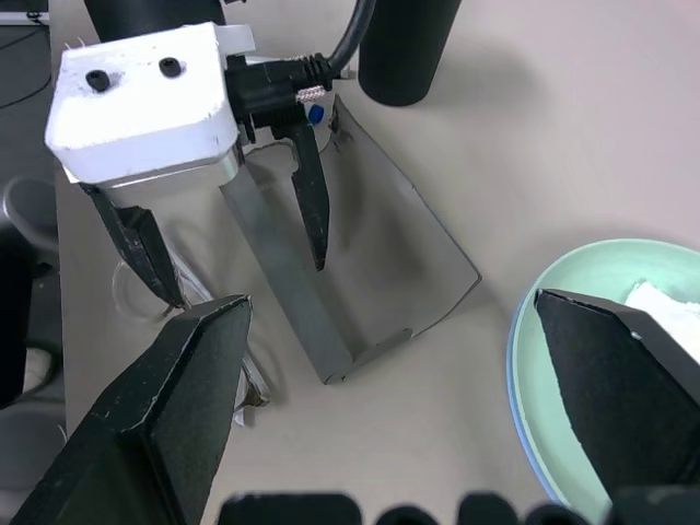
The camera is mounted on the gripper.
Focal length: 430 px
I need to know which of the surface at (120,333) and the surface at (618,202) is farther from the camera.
the surface at (618,202)

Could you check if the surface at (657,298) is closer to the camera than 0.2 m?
no

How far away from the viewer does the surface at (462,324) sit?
0.251 m

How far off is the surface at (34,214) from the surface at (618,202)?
0.448 m

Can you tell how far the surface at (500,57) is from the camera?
0.359 m

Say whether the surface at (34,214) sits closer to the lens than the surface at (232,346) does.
no

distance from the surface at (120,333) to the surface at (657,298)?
0.308 m

